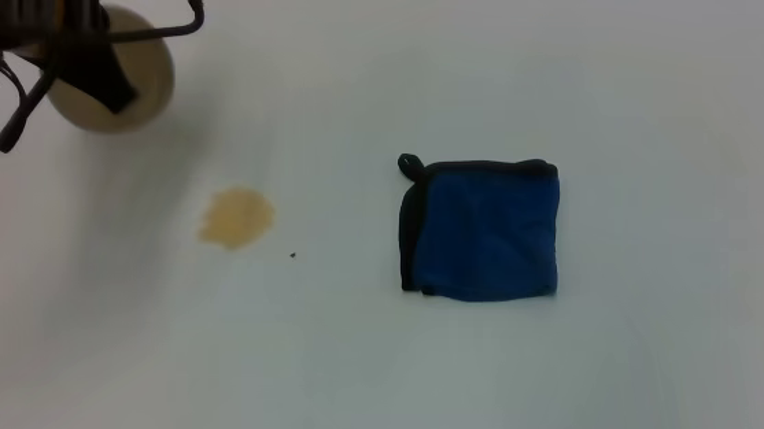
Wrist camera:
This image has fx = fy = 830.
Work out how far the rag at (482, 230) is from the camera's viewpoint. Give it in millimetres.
577
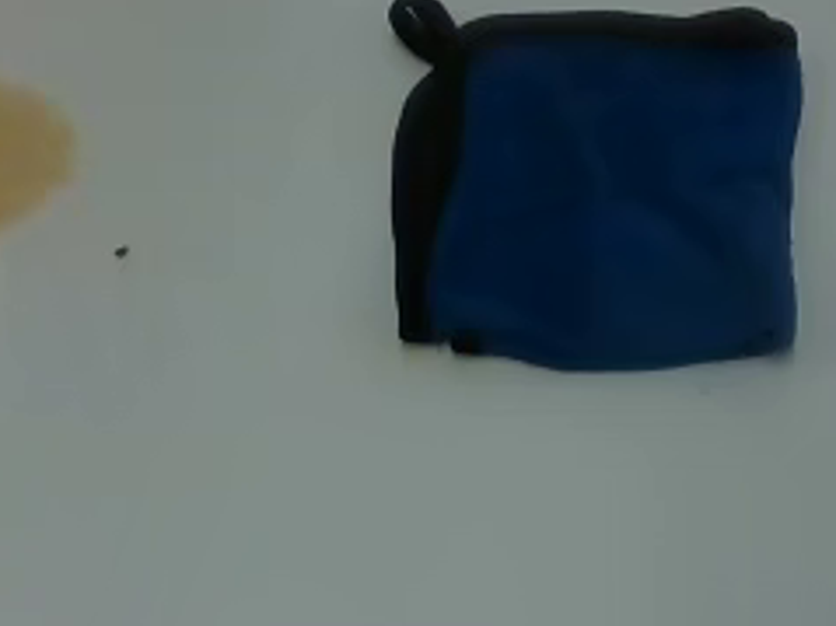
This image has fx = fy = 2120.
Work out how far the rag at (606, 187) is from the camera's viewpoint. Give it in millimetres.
577
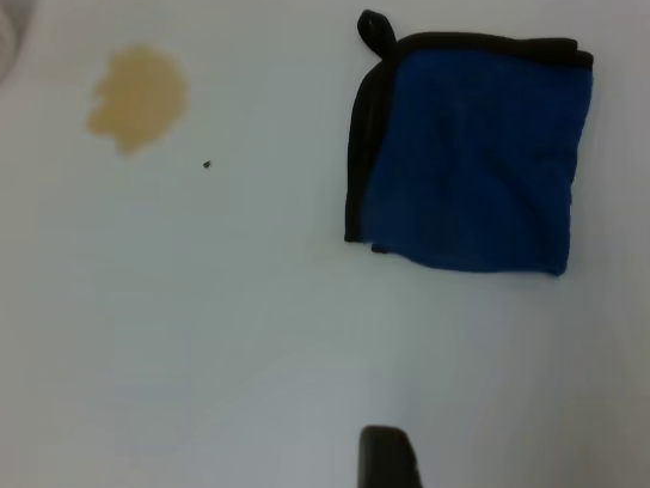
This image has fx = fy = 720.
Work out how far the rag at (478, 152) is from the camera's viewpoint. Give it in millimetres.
358
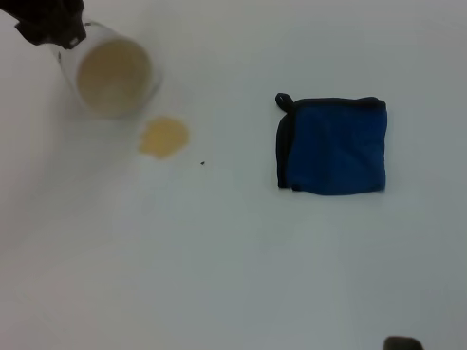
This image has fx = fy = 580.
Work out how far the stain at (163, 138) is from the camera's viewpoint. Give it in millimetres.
607
